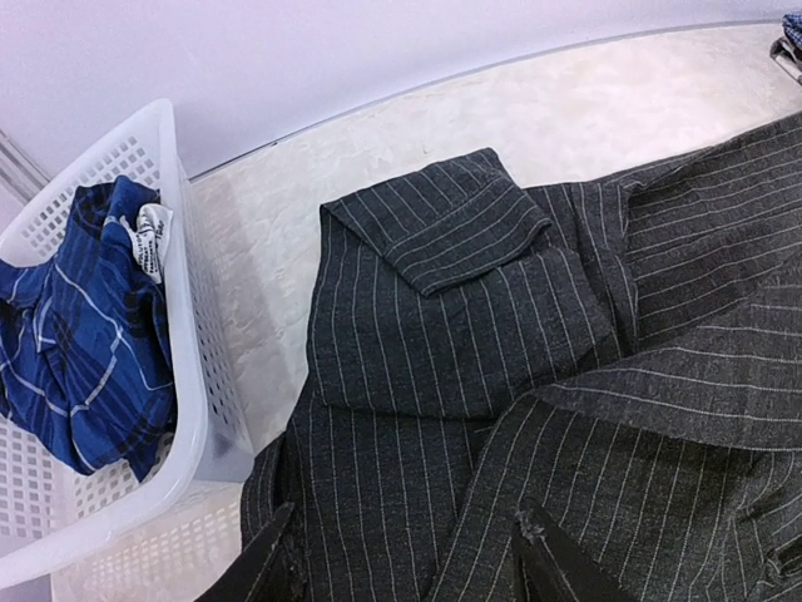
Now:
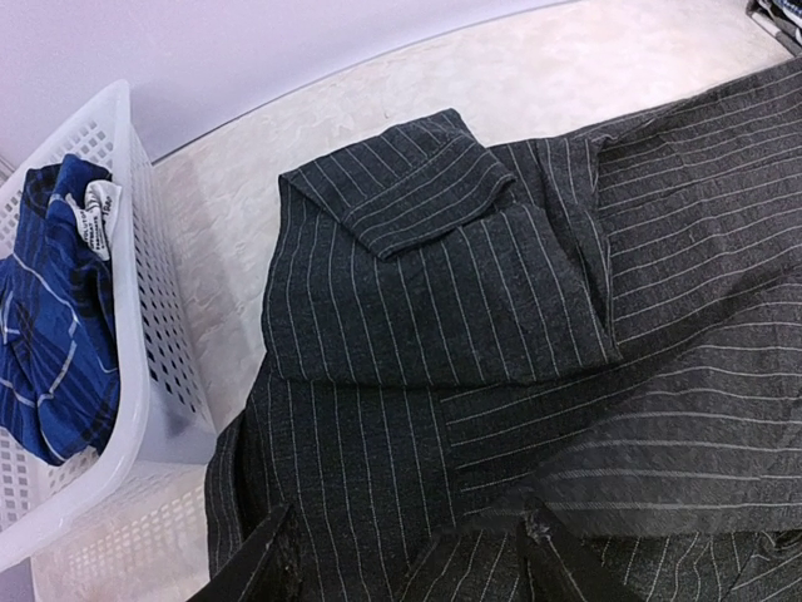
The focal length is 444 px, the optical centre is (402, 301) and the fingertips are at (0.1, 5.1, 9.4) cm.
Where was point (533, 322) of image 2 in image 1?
[565, 362]
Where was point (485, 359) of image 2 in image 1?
[520, 394]
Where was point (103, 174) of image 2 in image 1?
[153, 197]
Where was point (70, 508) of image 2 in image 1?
[120, 522]
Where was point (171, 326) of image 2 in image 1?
[213, 348]
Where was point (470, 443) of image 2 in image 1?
[501, 471]
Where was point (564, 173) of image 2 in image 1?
[597, 218]
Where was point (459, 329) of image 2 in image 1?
[496, 365]
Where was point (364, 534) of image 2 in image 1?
[398, 555]
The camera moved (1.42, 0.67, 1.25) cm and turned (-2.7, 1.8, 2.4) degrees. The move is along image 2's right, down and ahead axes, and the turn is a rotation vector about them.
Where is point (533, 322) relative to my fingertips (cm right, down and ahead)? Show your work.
Match in image 1: (565, 362)
Lens distortion: too large to triangulate
Depth ≈ 19.7 cm
Right of the camera ≈ 6.0 cm
Down from the camera ≈ 1.0 cm
From the fingertips = (right, down, depth) - fingertips = (6.0, 1.0, 19.7) - (0.1, 5.1, 9.4) = (5.9, -4.1, 10.3) cm
Between the fingers? no
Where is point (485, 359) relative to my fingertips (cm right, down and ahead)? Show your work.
Match in image 1: (520, 394)
Lens distortion: too large to triangulate
Depth ≈ 20.1 cm
Right of the camera ≈ 3.9 cm
Down from the camera ≈ 2.7 cm
From the fingertips = (right, down, depth) - fingertips = (3.9, 2.7, 20.1) - (0.1, 5.1, 9.4) = (3.8, -2.4, 10.7) cm
Between the fingers? no
